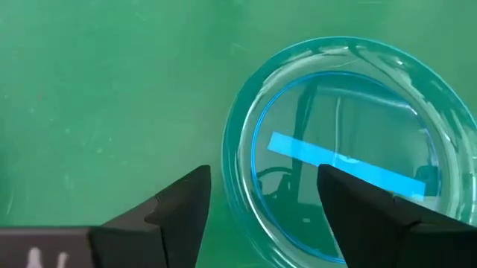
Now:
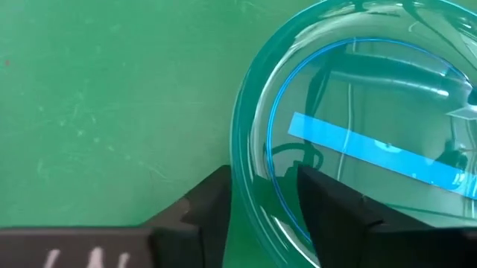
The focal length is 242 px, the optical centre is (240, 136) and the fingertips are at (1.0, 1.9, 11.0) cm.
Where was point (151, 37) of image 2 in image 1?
[157, 72]
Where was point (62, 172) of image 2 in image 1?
[83, 183]
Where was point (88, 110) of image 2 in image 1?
[105, 132]
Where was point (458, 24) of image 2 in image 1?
[393, 61]
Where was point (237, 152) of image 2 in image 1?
[227, 166]
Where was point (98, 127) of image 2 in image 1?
[114, 146]
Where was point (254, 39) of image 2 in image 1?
[241, 74]
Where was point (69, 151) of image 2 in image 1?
[89, 166]
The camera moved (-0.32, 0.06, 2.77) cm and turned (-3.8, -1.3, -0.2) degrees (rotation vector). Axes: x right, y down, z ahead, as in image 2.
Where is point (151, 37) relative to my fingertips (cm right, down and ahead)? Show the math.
Match in image 1: (157, 72)
Lens distortion: small
With the camera's turn undone = (157, 72) rotated by (3.8, 1.3, 0.2) degrees = (162, 55)
Disparity in y = 55 - 37 = 18 px
Pixels from centre = 55 - 136 = -81 px
Depth = (focal length × move down - pixels from centre × move ahead) / disparity = (242 × 0.06 - (-81) × 2.77) / 18 = (14.52 - (-224.37)) / 18 = 238.89 / 18 = 13.3 cm
Right of the camera = (x - centre x) × depth / focal length = (151 - 240) × 13.3 / 242 = -4.9 cm
Down from the camera = (y - centre y) × depth / focal length = (37 - 136) × 13.3 / 242 = -5.4 cm
From the fingertips = (right, down, depth) - fingertips = (-4.9, -5.4, 13.3) - (1.0, 1.9, 11.0) = (-5.9, -7.3, 2.3) cm
Would closing now pinch that exact spot? no
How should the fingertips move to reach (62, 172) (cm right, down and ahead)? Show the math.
Match in image 1: (83, 183)
Lens distortion: small
With the camera's turn undone = (83, 183) rotated by (3.8, 1.3, 0.2) degrees = (92, 165)
Disparity in x = 92 - 62 = 30 px
Pixels from centre = 92 - 240 = -148 px
Depth = (focal length × move right - pixels from centre × move ahead) / disparity = (242 × (-0.32) - (-148) × 2.77) / 30 = (-77.44 - (-409.96)) / 30 = 332.52 / 30 = 11.1 cm
Right of the camera = (x - centre x) × depth / focal length = (62 - 240) × 11.1 / 242 = -8.2 cm
Down from the camera = (y - centre y) × depth / focal length = (172 - 136) × 11.1 / 242 = 1.7 cm
From the fingertips = (right, down, depth) - fingertips = (-8.2, 1.7, 11.1) - (1.0, 1.9, 11.0) = (-9.2, -0.2, 0.1) cm
Would closing now pinch that exact spot? no
